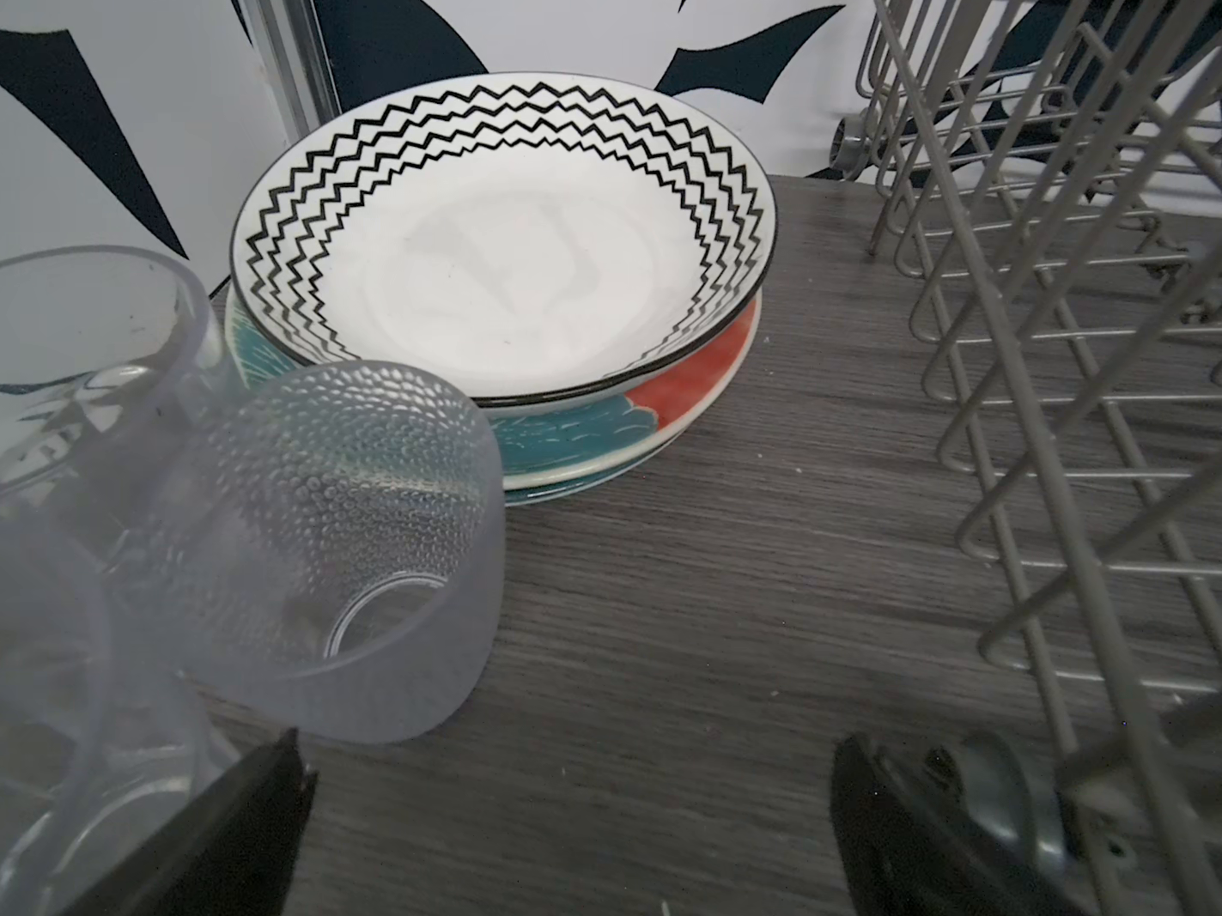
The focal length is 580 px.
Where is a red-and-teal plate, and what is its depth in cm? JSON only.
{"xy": [691, 386], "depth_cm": 18.0}
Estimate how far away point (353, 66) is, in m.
0.388
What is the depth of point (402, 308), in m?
0.237
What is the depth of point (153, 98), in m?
0.316
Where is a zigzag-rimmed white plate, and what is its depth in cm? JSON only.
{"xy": [501, 241], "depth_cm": 26.7}
